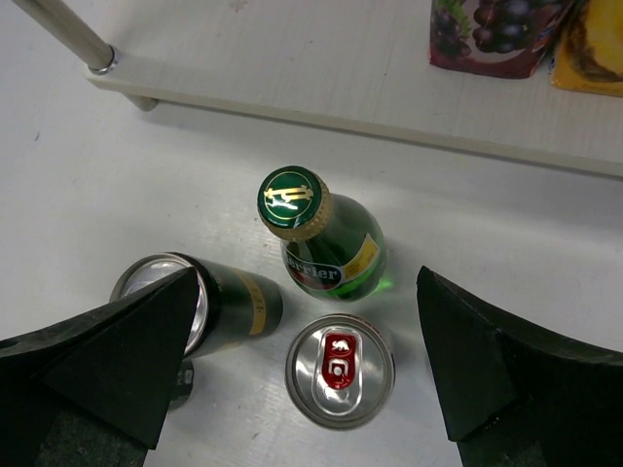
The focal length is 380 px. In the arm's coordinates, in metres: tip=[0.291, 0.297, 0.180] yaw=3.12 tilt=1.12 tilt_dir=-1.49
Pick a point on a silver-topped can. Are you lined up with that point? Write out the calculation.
Silver-topped can: at (341, 372)
Going straight down, the gripper lands at: (339, 293)
Gap right in the image ≈ 0.007 m
Gap up in the image ≈ -0.039 m
Image right, in the arm's axes = (cos(yaw), sin(yaw)) = (cos(3.12), sin(3.12)) = (-1.000, 0.022)
Image up, in the arm's axes = (-sin(yaw), cos(yaw)) = (-0.022, -1.000)
Move = gap right × image right + gap up × image up = 0.007 × (-1.000, 0.022) + (-0.039) × (-0.022, -1.000) = (-0.006, 0.039) m
Goal = tip + move = (0.291, 0.297) + (-0.006, 0.039) = (0.285, 0.336) m
Distance to move = √((-0.006)² + 0.039²) = 0.039 m
Lined up (within 0.02 m)? 0.039 ≥ 0.02, so no
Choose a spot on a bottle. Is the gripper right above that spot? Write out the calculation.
Bottle: at (334, 255)
Going straight down, the gripper lands at: (339, 293)
Gap right in the image ≈ 0.005 m
Gap up in the image ≈ 0.015 m
Image right, in the arm's axes = (cos(yaw), sin(yaw)) = (cos(3.12), sin(3.12)) = (-1.000, 0.022)
Image up, in the arm's axes = (-sin(yaw), cos(yaw)) = (-0.022, -1.000)
Move = gap right × image right + gap up × image up = 0.005 × (-1.000, 0.022) + 0.015 × (-0.022, -1.000) = (-0.005, -0.015) m
Goal = tip + move = (0.291, 0.297) + (-0.005, -0.015) = (0.286, 0.282) m
Distance to move = √((-0.005)² + (-0.015)²) = 0.016 m
Lined up (within 0.02 m)? 0.016 < 0.02, so yes
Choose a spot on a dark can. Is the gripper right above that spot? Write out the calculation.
Dark can: at (238, 304)
Going straight down, the gripper lands at: (339, 293)
Gap right in the image ≈ -0.057 m
Gap up in the image ≈ -0.006 m
Image right, in the arm's axes = (cos(yaw), sin(yaw)) = (cos(3.12), sin(3.12)) = (-1.000, 0.022)
Image up, in the arm's axes = (-sin(yaw), cos(yaw)) = (-0.022, -1.000)
Move = gap right × image right + gap up × image up = -0.057 × (-1.000, 0.022) + (-0.006) × (-0.022, -1.000) = (0.057, 0.005) m
Goal = tip + move = (0.291, 0.297) + (0.057, 0.005) = (0.348, 0.302) m
Distance to move = √(0.057² + 0.005²) = 0.057 m
Lined up (within 0.02 m)? 0.057 ≥ 0.02, so no
